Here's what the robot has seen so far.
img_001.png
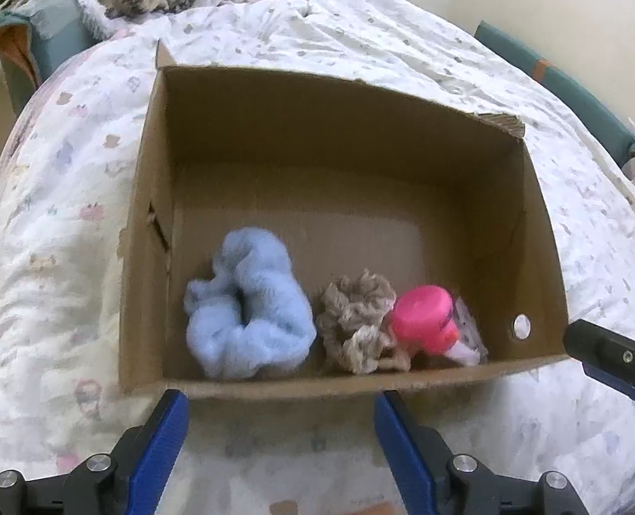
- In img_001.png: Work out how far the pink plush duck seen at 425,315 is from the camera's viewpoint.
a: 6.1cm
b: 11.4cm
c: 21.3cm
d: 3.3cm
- c
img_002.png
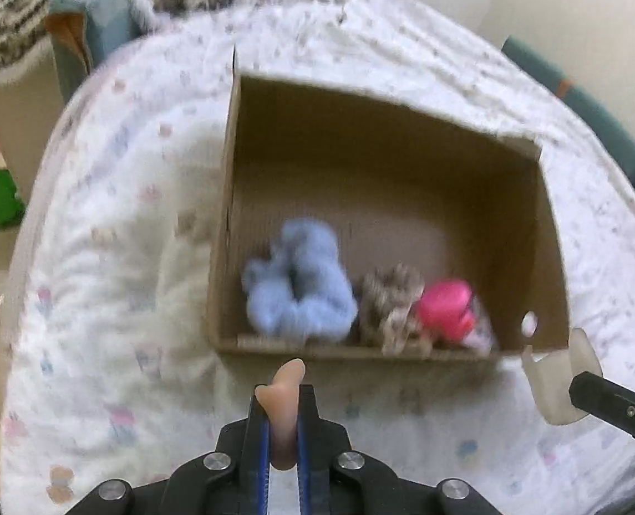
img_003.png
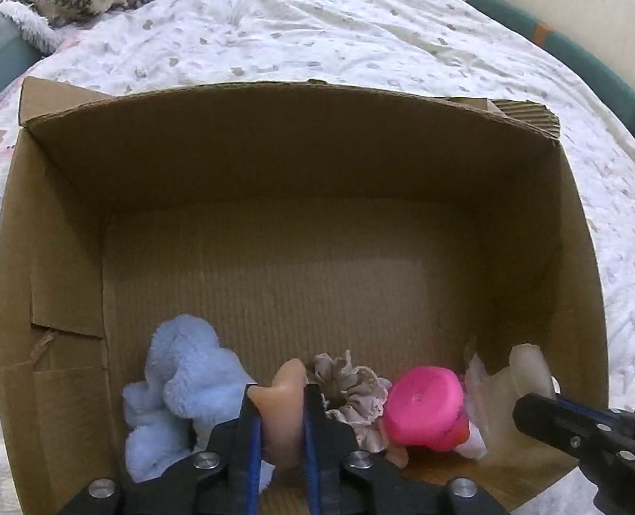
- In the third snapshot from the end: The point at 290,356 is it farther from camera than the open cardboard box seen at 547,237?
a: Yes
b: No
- b
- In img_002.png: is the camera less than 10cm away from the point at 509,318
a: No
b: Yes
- a
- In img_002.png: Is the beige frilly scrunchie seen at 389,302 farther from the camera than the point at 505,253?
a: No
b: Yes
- a
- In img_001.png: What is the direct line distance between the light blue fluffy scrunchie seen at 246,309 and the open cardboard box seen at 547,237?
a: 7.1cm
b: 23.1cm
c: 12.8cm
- b
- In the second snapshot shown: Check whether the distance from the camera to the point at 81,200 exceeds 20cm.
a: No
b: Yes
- b
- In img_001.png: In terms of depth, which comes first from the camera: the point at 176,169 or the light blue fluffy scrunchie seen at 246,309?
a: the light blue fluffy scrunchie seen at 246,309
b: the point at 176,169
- a
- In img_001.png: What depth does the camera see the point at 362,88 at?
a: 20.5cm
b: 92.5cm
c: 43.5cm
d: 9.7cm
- a
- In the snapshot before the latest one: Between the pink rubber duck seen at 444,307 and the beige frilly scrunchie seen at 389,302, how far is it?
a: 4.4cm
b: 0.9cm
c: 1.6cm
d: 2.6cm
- a
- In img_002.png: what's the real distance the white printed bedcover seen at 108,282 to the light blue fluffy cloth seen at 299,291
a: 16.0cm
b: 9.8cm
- a
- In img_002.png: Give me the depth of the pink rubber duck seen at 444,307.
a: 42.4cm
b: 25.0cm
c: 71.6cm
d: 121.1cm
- b
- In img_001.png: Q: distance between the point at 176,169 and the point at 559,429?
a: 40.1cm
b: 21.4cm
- a
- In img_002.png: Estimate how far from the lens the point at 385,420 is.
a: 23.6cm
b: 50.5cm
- a
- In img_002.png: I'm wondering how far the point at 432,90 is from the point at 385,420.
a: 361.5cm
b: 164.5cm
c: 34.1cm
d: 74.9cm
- d
